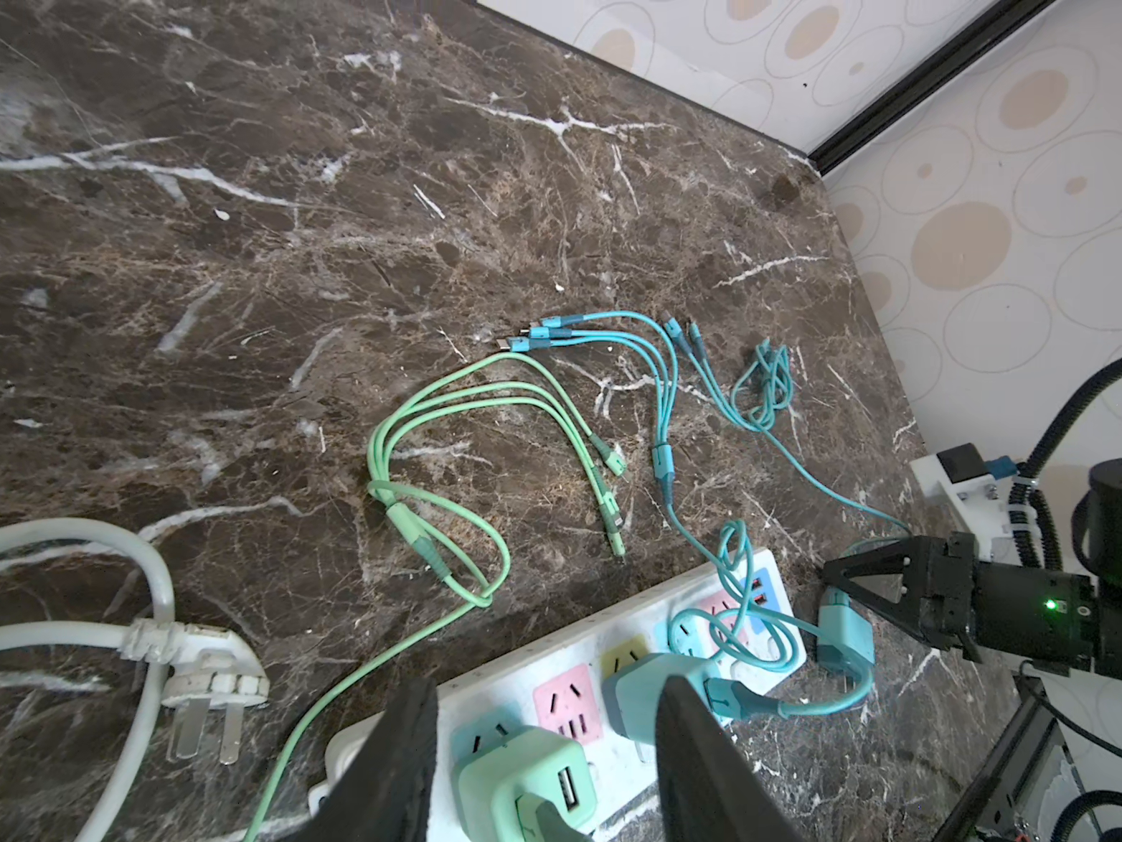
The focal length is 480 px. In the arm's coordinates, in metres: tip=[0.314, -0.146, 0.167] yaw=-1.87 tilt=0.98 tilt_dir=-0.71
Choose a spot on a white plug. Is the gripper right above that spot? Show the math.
White plug: pixel (219, 677)
Going straight down, the gripper lands at: (371, 672)
Offset right in the picture ≈ -0.058 m
Offset up in the picture ≈ 0.001 m
Picture right, in the arm's axes = (cos(yaw), sin(yaw)) = (cos(-1.87), sin(-1.87)) = (-0.295, -0.956)
Picture up, in the arm's axes = (-sin(yaw), cos(yaw)) = (0.956, -0.295)
Move = offset right × picture right + offset up × picture up = -0.058 × (-0.295, -0.956) + 0.001 × (0.956, -0.295) = (0.018, 0.055) m
New position = tip + move = (0.314, -0.146) + (0.018, 0.055) = (0.332, -0.091) m
Distance to move = √(0.018² + 0.055²) = 0.058 m
Lined up (within 0.02 m)? 0.058 ≥ 0.02, so no
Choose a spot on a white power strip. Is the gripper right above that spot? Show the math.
White power strip: pixel (501, 692)
Going straight down, the gripper lands at: (371, 672)
Offset right in the picture ≈ 0.054 m
Offset up in the picture ≈ -0.008 m
Picture right, in the arm's axes = (cos(yaw), sin(yaw)) = (cos(-1.87), sin(-1.87)) = (-0.295, -0.956)
Picture up, in the arm's axes = (-sin(yaw), cos(yaw)) = (0.956, -0.295)
Move = offset right × picture right + offset up × picture up = 0.054 × (-0.295, -0.956) + (-0.008) × (0.956, -0.295) = (-0.024, -0.049) m
New position = tip + move = (0.314, -0.146) + (-0.024, -0.049) = (0.290, -0.195) m
Distance to move = √((-0.024)² + (-0.049)²) = 0.055 m
Lined up (within 0.02 m)? 0.055 ≥ 0.02, so no
